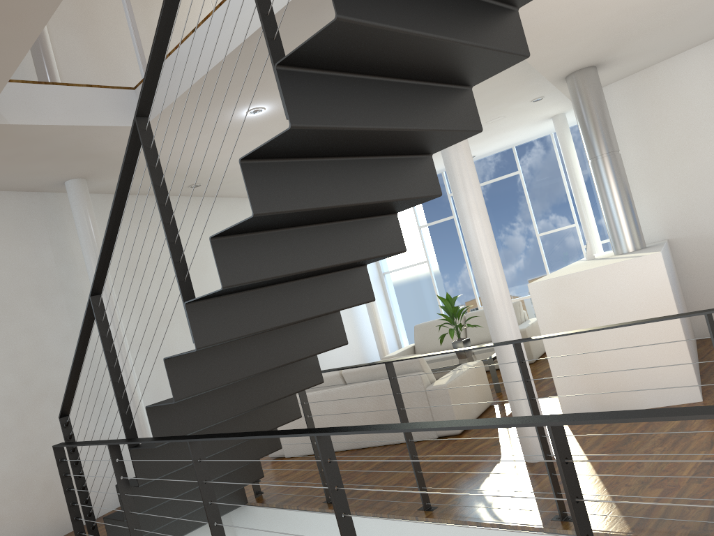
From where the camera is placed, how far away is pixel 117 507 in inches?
178

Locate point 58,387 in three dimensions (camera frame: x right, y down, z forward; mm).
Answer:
(-2108, 729, 4361)

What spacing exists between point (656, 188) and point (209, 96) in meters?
3.58

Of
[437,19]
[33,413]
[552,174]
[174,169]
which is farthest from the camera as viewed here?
[552,174]

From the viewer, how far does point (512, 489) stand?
282cm

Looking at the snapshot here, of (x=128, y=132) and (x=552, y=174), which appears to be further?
(x=552, y=174)

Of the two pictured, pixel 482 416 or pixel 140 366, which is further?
pixel 140 366

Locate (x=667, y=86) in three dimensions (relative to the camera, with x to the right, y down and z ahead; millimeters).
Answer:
(2427, -1545, 4829)

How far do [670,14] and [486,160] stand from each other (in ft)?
14.8

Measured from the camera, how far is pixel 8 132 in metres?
3.40

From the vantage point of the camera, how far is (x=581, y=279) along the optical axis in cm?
359

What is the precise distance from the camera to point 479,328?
6609 mm

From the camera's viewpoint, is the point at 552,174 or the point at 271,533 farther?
the point at 552,174

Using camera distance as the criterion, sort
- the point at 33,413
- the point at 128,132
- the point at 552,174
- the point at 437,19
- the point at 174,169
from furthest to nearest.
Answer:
the point at 552,174
the point at 174,169
the point at 33,413
the point at 128,132
the point at 437,19

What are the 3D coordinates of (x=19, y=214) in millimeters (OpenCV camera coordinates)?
(-2416, -498, 4429)

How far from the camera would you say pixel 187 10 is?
3480 mm

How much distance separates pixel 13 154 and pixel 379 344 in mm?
5183

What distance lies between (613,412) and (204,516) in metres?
3.00

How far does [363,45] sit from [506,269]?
6.95 meters

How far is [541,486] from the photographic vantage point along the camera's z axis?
277 cm

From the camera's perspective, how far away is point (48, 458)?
13.7ft

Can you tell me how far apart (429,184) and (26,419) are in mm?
3289

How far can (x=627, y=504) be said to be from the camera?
92.8 inches
